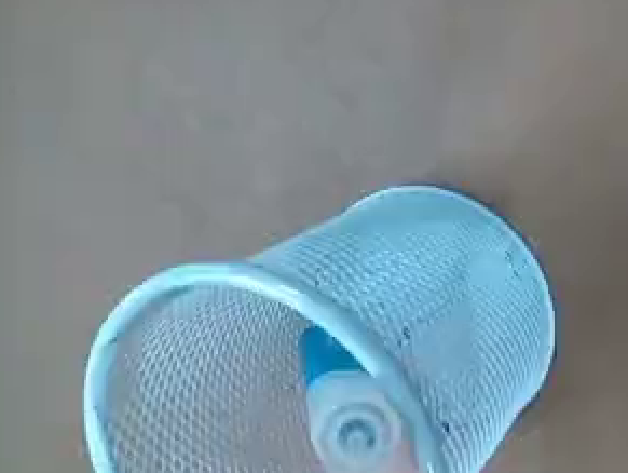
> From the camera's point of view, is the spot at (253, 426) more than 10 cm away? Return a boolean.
True
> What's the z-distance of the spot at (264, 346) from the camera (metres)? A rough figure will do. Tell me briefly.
Relative to the camera, the spot at (264, 346) sits at a depth of 0.22 m.
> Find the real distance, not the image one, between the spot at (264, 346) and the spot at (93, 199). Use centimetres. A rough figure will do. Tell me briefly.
Measured point to point, the spot at (264, 346) and the spot at (93, 199) are 13 cm apart.
